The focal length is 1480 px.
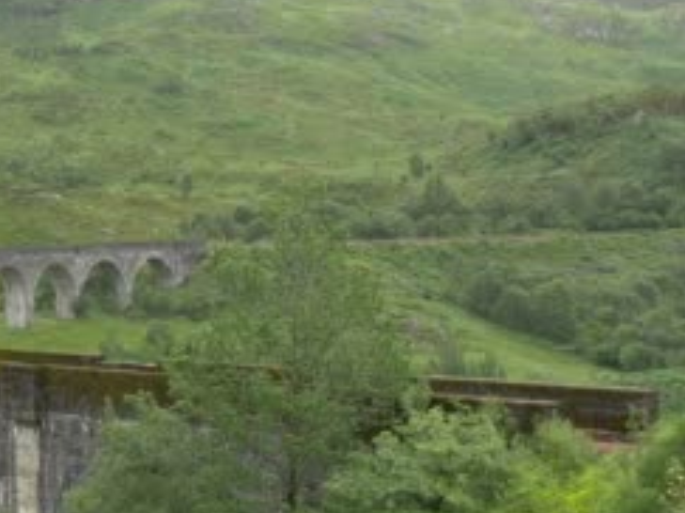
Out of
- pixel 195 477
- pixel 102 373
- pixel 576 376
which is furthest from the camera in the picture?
pixel 576 376

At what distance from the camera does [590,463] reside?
78.7 ft

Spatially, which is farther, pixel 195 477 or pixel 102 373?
pixel 102 373

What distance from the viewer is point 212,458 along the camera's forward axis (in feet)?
76.6

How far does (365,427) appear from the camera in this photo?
24.8 m

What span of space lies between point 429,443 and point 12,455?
1013 cm

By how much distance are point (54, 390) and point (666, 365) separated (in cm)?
5716

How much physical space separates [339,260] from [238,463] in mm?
3737

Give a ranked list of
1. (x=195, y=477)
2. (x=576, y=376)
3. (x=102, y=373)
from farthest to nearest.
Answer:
(x=576, y=376) > (x=102, y=373) > (x=195, y=477)

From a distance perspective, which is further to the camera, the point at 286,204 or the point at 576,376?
the point at 576,376

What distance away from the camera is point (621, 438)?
2693 centimetres

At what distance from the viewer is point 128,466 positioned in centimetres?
2289

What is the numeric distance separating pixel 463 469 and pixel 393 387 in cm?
183

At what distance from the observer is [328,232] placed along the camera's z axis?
24739 millimetres

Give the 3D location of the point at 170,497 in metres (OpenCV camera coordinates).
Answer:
(-2.68, 3.77, 22.91)

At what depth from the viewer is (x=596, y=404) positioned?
27.9 meters

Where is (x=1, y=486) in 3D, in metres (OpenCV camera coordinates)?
(-6.93, 4.68, 29.53)

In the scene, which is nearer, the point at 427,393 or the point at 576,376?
the point at 427,393

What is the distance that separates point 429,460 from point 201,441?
3609 mm

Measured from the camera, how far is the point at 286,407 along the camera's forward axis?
23356 millimetres

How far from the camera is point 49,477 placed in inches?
1137

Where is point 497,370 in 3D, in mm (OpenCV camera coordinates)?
(7119, 5304, 69449)

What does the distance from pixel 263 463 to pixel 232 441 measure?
2.45ft
